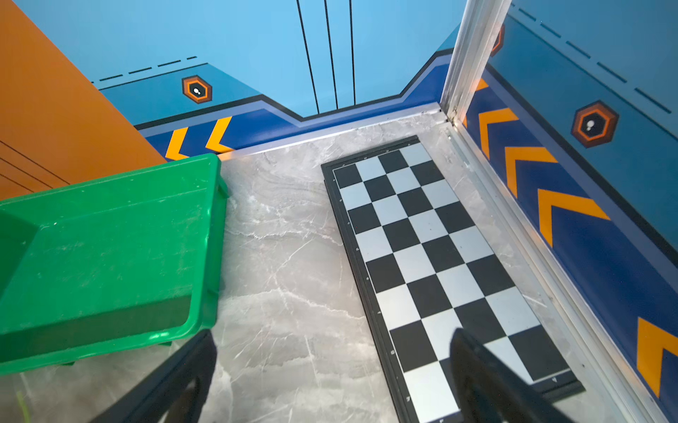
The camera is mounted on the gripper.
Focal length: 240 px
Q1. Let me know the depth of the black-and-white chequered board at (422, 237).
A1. 28.9 cm.

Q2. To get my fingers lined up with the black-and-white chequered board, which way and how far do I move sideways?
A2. Right by 10.8 cm.

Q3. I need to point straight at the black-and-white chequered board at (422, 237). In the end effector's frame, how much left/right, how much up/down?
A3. Right by 10.8 cm and down by 7.2 cm.

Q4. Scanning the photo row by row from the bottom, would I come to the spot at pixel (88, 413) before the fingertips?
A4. Yes.

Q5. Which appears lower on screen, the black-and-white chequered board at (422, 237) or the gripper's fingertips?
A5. The gripper's fingertips.

